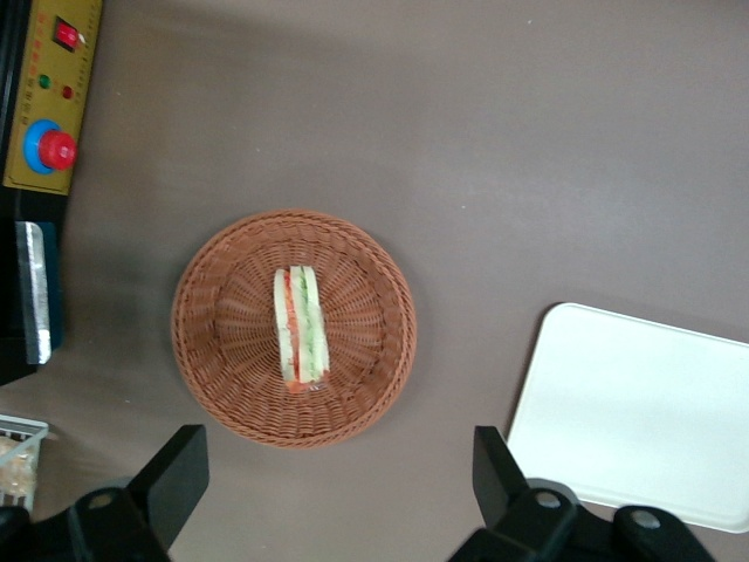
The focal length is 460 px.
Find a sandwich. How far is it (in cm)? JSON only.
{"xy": [301, 328], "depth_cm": 50.7}
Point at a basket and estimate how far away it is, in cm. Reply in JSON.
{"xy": [211, 351], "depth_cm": 58.1}
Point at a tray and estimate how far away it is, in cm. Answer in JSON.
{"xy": [644, 410], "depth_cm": 62.0}
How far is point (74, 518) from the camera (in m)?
0.099
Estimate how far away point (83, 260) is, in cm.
58.6
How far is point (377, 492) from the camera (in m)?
0.637
